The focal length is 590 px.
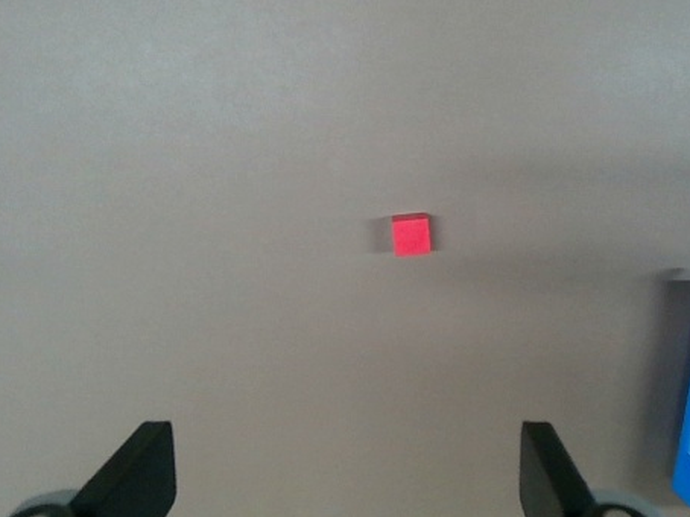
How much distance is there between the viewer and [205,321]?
2.069 feet

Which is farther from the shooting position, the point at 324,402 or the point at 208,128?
the point at 324,402

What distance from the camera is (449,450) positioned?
2.141 feet

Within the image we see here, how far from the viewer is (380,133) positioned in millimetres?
568

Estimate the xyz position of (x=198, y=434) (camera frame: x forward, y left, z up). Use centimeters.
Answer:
(66.6, 16.0, -19.2)

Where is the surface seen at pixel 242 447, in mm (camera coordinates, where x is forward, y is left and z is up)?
(667, 112, -209)

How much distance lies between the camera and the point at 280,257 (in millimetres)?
608

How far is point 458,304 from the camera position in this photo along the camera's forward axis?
0.609 meters

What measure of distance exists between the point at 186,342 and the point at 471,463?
1.112 feet

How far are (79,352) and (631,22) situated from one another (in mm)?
648

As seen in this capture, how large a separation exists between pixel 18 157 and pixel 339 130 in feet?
1.041

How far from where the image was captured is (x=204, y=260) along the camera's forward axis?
0.614 m

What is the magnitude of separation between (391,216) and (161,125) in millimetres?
241

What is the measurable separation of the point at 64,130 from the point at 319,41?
0.864 ft

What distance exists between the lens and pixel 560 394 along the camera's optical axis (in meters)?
0.628

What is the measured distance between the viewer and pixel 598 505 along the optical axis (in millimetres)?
114

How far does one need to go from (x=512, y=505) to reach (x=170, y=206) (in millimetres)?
499

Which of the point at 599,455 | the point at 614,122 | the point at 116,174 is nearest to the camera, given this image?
the point at 614,122

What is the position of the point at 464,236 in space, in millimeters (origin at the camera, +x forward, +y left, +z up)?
(590, -122, 23)

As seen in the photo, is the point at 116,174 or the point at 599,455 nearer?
the point at 116,174

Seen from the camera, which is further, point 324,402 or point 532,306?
point 324,402

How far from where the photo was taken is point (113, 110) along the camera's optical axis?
0.578 m

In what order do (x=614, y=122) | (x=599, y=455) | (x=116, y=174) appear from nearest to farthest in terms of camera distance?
(x=614, y=122), (x=116, y=174), (x=599, y=455)
